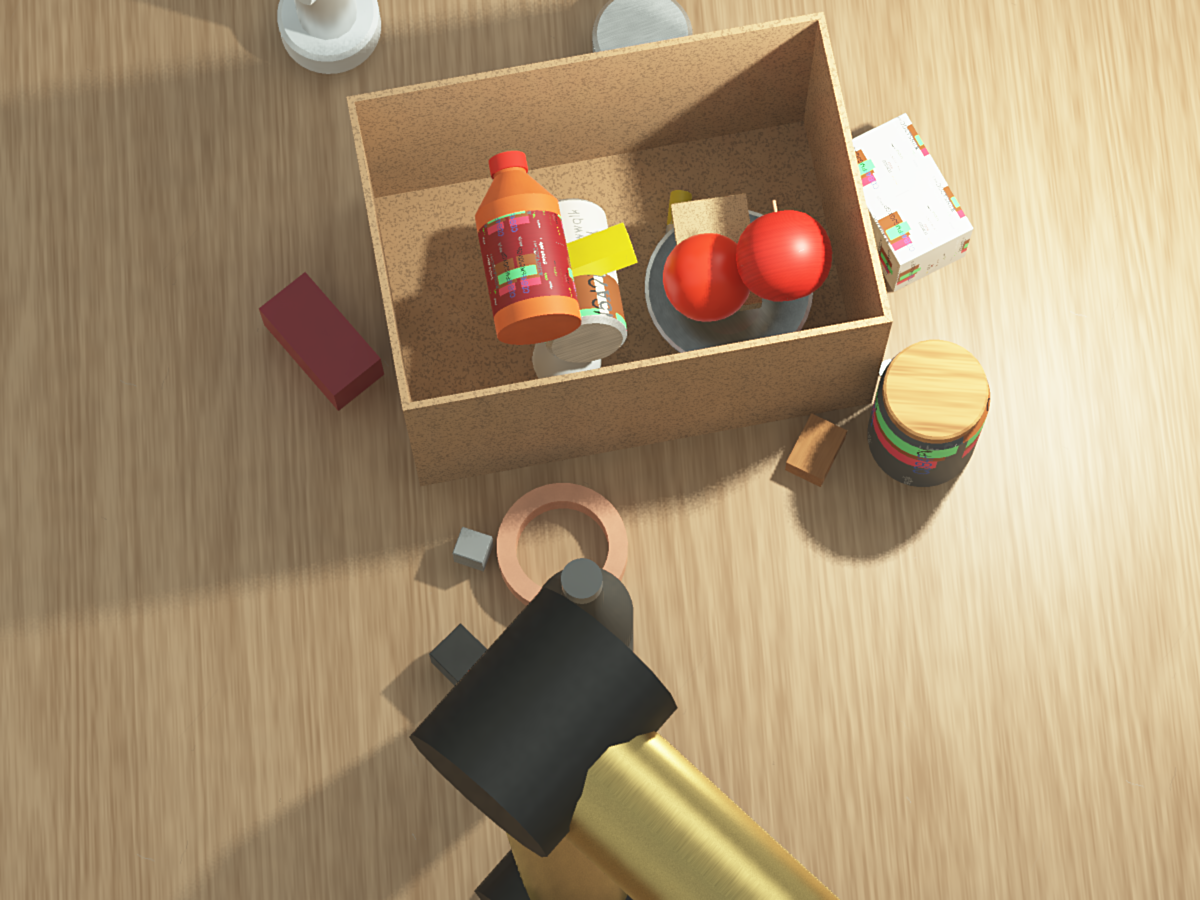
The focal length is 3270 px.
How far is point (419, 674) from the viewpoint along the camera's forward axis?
8.705ft

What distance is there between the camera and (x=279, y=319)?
8.824 feet

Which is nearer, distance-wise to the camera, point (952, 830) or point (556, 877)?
point (556, 877)

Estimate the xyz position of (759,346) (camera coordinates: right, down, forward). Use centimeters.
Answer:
(12.2, -7.9, 249.9)

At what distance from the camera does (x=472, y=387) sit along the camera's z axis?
8.911ft

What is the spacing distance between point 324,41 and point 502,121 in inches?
8.21

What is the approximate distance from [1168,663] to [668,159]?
59.3 centimetres

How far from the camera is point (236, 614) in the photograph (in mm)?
2668

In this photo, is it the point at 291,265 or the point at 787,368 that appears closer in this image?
the point at 787,368

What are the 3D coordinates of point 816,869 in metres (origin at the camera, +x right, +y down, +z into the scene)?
(0.172, 0.334, 2.608)

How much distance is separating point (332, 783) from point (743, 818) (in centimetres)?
77.4

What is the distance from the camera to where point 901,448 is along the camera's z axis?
2602 mm

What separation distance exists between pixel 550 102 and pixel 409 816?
584 mm

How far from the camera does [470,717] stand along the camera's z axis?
73.94 inches

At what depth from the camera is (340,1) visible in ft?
8.88

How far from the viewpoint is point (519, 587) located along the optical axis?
2.65 m

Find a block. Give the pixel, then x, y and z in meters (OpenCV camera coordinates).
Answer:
(472, 549), at (-0.103, 0.081, 2.650)

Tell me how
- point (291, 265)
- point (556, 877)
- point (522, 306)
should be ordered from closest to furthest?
1. point (556, 877)
2. point (522, 306)
3. point (291, 265)
